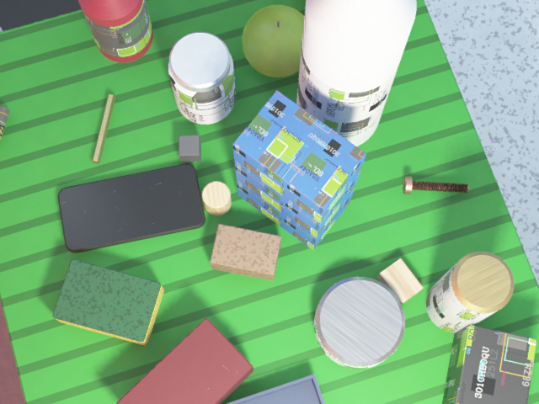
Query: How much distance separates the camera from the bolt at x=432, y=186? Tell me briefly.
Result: Depth: 35.7 in.
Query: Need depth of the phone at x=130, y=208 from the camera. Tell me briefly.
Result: It's roughly 35.6 in from the lens.
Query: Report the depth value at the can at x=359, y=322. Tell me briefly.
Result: Looks like 33.4 in.
